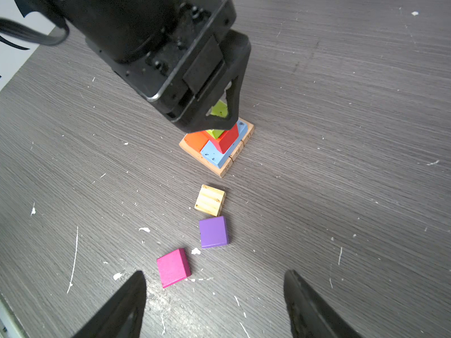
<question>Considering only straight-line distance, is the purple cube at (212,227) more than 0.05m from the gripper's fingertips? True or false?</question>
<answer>True.</answer>
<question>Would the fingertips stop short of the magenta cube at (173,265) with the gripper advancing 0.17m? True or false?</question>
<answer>False.</answer>
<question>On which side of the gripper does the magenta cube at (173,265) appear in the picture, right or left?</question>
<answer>Left.</answer>
